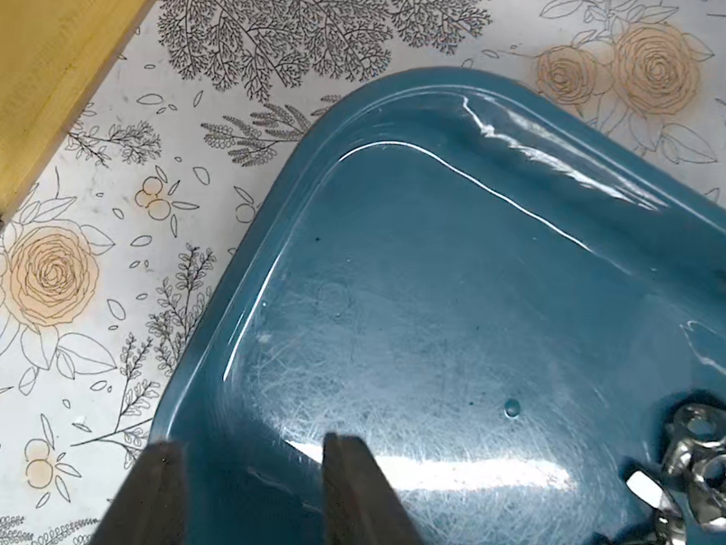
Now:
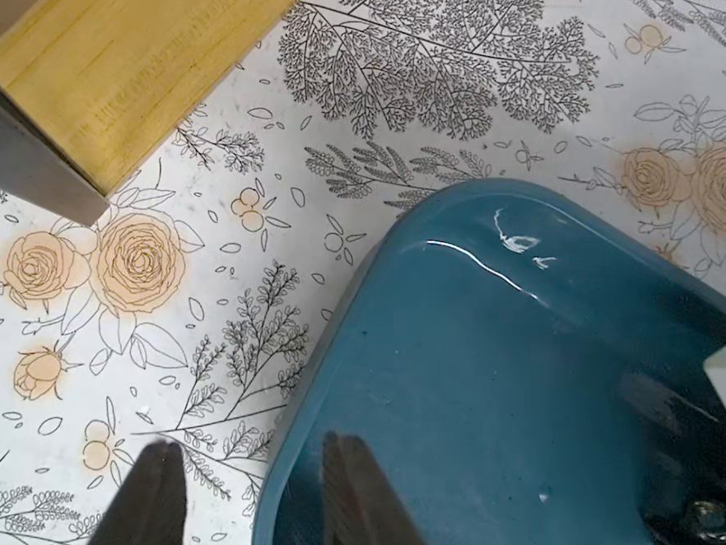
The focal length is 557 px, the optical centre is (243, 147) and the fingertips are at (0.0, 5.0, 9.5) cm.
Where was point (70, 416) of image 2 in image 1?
[7, 440]
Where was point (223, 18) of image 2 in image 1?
[91, 13]
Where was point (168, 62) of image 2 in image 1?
[43, 70]
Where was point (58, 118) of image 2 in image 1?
out of view
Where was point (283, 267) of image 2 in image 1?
[197, 248]
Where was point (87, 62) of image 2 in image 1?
out of view
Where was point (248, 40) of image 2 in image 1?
[123, 29]
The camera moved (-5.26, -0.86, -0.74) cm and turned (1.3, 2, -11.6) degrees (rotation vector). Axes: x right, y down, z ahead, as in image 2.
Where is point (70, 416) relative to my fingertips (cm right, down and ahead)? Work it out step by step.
In image 1: (7, 440)
Lens distortion: small
With the camera's turn undone = (7, 440) rotated by (-1.3, -2, 11.6) degrees = (-76, 404)
Disparity in x = -76 − 70 = -146 px
Pixels from centre = -76 − 243 = -319 px
Depth = (focal length × move right − pixels from centre × move ahead) / disparity = (557 × (-5.26) − (-319) × (-0.74)) / (-146) = (-2929.82 − 236.06) / (-146) = -3165.88 / (-146) = 21.7 cm
Right of the camera ≈ -6.8 cm
Down from the camera ≈ 9.8 cm
Offset = (right, down, depth) − fingertips = (-6.8, 9.8, 21.7) − (0.0, 5.0, 9.5) = (-6.8, 4.8, 12.2) cm
Between the fingers? no
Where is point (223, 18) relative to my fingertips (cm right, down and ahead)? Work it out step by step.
In image 1: (91, 13)
Lens distortion: small
With the camera's turn undone = (91, 13) rotated by (-1.3, -2, 11.6) degrees = (100, -5)
Disparity in x = 100 − 223 = -123 px
Pixels from centre = 100 − 243 = -143 px
Depth = (focal length × move right − pixels from centre × move ahead) / disparity = (557 × (-5.26) − (-143) × (-0.74)) / (-123) = (-2929.82 − 105.82) / (-123) = -3035.64 / (-123) = 24.7 cm
Right of the camera ≈ -0.9 cm
Down from the camera ≈ -5.4 cm
Offset = (right, down, depth) − fingertips = (-0.9, -5.4, 24.7) − (0.0, 5.0, 9.5) = (-0.9, -10.4, 15.2) cm
Between the fingers? no
